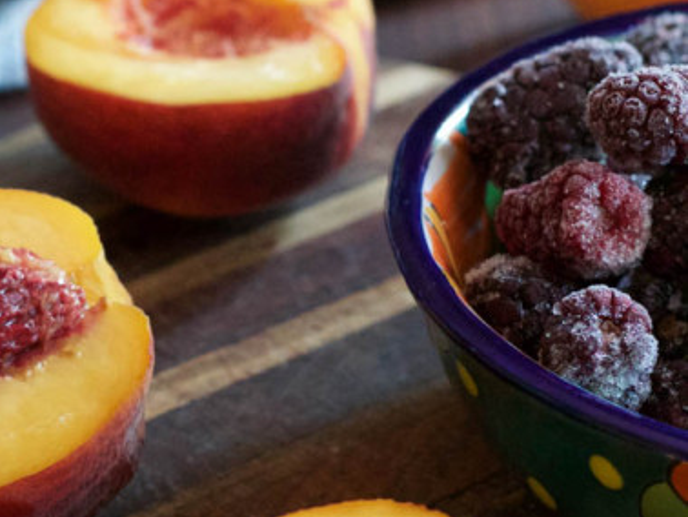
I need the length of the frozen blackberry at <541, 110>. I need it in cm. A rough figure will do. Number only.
3
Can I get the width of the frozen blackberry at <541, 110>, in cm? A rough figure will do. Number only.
2
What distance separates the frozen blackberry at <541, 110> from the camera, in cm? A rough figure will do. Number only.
44
